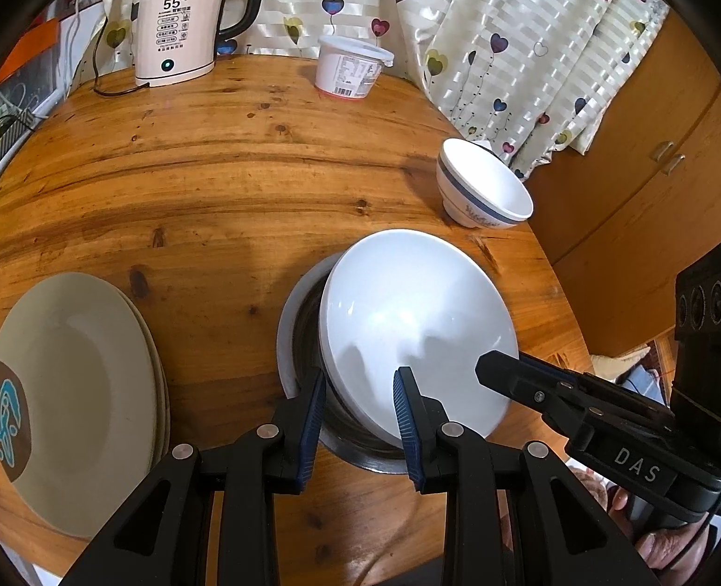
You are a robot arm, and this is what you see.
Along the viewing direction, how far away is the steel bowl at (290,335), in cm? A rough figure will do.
It's about 13 centimeters away.
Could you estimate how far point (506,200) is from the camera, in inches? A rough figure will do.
Point (506,200) sits about 11 inches away.
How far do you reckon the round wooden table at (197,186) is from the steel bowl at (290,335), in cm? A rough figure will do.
I'd say 17 centimeters.
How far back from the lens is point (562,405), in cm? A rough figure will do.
Roughly 9 centimeters from the viewpoint.
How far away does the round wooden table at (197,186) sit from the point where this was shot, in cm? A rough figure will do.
It's 20 centimeters away.
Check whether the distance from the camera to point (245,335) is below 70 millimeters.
Nope.
